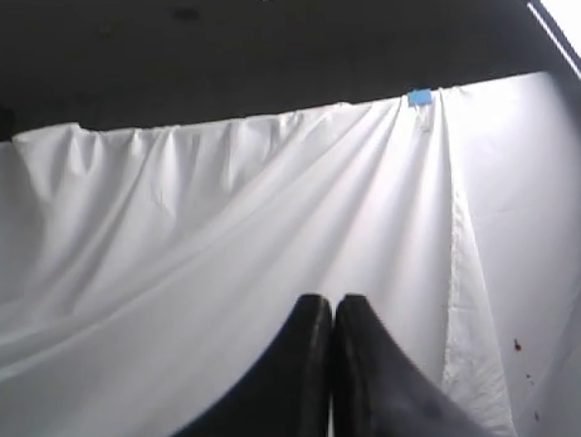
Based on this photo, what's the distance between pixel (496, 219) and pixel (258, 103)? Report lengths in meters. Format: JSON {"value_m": 3.17}
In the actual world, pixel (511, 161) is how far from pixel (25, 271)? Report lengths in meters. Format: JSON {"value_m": 1.06}
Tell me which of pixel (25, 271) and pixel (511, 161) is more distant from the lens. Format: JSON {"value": "pixel (25, 271)"}
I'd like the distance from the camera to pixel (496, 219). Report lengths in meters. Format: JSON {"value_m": 1.21}
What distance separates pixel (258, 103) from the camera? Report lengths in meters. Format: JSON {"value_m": 4.22}
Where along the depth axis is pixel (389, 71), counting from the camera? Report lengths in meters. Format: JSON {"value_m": 3.82}
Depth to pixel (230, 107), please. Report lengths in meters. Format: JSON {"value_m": 4.28}
